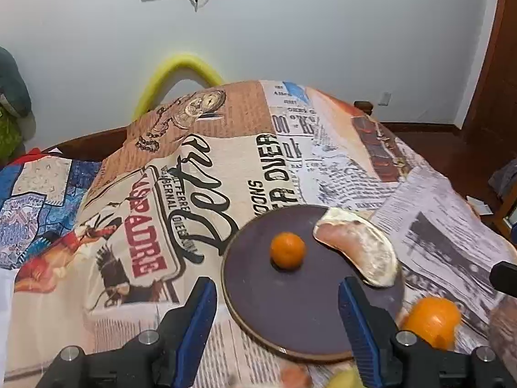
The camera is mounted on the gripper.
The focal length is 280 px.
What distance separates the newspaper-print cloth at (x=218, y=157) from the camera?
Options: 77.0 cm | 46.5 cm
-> 46.5 cm
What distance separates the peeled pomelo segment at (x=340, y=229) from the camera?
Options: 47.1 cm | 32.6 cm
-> 32.6 cm
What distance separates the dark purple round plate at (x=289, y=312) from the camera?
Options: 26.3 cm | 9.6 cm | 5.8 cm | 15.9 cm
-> 26.3 cm
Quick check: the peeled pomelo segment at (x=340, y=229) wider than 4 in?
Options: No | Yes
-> No
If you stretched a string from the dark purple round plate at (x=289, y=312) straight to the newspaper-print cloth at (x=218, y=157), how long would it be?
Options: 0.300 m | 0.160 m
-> 0.300 m
